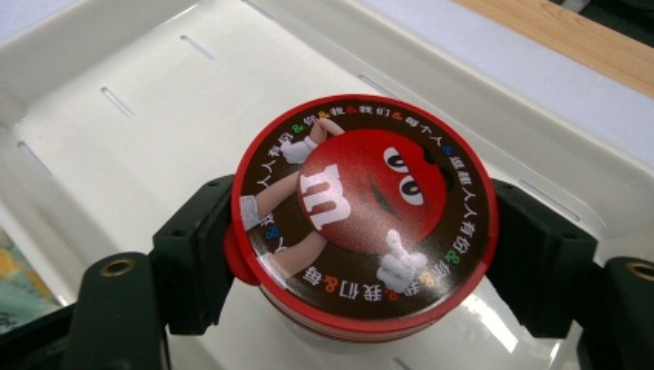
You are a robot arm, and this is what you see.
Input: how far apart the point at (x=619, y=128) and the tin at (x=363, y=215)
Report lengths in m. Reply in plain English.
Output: Straight line: 0.211 m.
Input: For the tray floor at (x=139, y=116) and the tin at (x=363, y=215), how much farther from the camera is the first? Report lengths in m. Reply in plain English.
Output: The tray floor at (x=139, y=116) is farther by 0.117 m.
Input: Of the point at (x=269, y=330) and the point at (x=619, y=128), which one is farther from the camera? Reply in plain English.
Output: The farther one is the point at (x=619, y=128).
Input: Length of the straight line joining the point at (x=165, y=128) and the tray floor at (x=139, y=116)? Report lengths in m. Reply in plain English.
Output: Roughly 0.020 m.
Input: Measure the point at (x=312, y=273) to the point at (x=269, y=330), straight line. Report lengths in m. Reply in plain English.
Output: About 0.089 m apart.
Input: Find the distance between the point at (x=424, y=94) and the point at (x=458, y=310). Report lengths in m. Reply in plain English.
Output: It comes to 0.122 m.
